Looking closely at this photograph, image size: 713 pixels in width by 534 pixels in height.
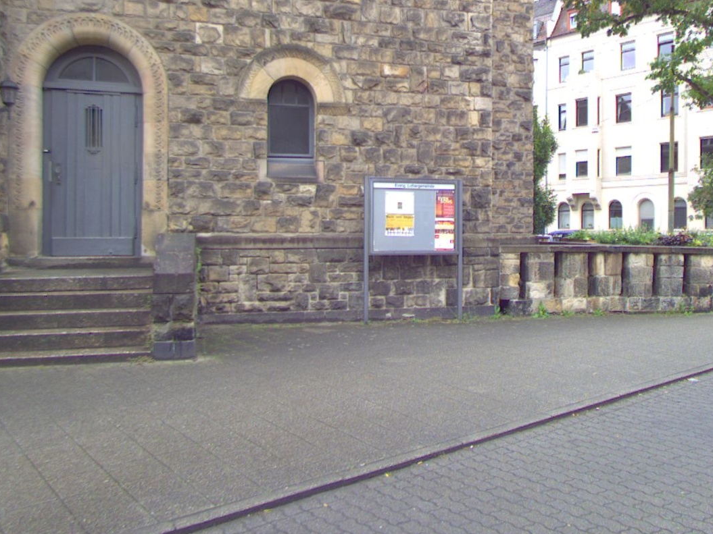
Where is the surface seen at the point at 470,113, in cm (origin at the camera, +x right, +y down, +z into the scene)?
(173, -224, 999)

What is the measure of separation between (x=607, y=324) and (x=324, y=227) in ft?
13.8

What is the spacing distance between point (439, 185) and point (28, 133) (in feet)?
17.8

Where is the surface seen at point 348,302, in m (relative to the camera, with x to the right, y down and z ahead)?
(-0.10, 0.47, 9.59)

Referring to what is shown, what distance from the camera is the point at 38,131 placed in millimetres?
8877

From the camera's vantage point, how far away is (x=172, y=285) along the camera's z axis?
6.96 metres

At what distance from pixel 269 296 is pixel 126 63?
142 inches

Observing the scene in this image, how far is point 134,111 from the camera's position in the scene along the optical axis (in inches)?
365

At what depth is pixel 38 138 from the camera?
29.1 feet

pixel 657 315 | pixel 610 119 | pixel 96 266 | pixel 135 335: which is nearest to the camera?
pixel 135 335

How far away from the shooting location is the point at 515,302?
1015 centimetres

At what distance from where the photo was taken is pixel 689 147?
136 ft

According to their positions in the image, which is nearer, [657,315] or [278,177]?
[278,177]

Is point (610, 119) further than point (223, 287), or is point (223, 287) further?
point (610, 119)

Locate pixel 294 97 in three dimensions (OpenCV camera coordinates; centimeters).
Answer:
(-100, -273, 1116)

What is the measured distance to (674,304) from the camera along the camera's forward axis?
424 inches

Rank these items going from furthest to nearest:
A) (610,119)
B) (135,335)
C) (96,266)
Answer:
(610,119) → (96,266) → (135,335)

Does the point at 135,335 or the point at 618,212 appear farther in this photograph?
the point at 618,212

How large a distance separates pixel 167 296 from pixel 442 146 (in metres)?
4.79

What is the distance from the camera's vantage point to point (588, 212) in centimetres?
4875

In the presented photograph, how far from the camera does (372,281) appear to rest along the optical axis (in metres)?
9.58

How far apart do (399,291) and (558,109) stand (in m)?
44.4

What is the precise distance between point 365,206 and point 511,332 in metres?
2.59
